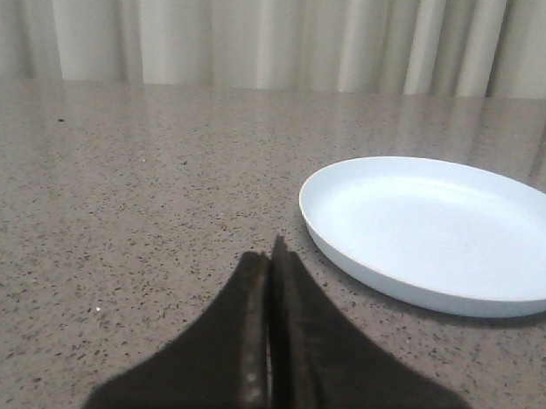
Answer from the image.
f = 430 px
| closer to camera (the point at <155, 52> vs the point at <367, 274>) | The point at <367, 274> |
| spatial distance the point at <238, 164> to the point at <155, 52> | 353mm |
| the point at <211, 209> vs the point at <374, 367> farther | The point at <211, 209> |
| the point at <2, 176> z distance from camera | 353mm |
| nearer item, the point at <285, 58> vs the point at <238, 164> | The point at <238, 164> |
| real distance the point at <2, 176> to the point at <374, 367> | 375mm |
